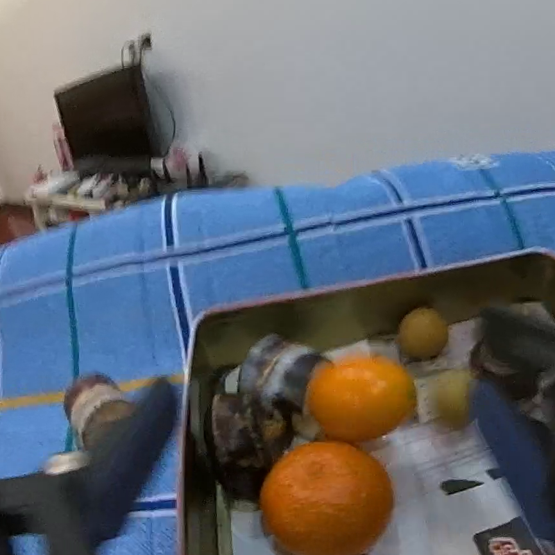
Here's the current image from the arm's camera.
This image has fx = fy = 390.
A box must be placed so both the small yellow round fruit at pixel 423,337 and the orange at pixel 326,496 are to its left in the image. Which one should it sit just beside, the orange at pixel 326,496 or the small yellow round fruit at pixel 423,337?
The small yellow round fruit.
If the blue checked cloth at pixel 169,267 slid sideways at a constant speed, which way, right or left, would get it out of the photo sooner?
Left.
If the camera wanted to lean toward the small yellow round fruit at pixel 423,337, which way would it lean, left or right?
Right.
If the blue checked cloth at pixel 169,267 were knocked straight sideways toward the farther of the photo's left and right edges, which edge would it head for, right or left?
Right.
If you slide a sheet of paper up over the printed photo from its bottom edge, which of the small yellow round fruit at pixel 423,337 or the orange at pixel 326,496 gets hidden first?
The orange.
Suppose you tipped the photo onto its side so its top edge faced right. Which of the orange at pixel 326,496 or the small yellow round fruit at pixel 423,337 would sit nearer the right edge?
The small yellow round fruit.
